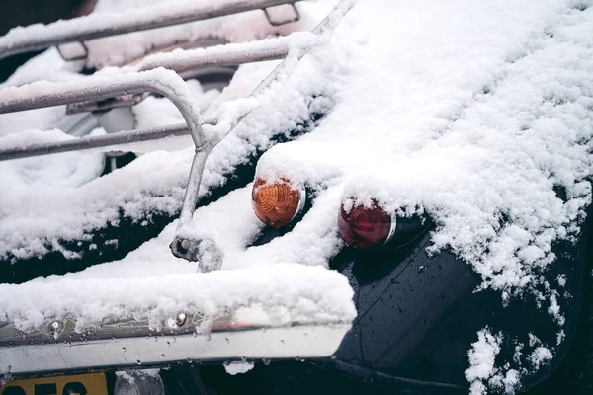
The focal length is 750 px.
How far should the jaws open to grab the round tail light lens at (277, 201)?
roughly 2.7 inches
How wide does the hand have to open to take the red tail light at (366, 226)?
It measures about 2.6 inches.
